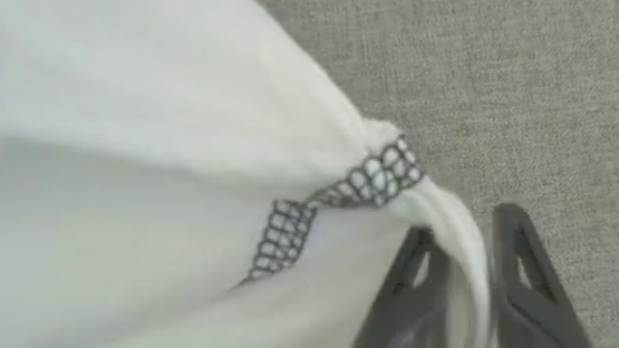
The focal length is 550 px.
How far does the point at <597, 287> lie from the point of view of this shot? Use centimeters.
13.0 centimeters
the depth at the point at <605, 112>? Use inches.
5.4 inches
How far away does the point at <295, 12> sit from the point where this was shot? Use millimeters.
160 millimeters
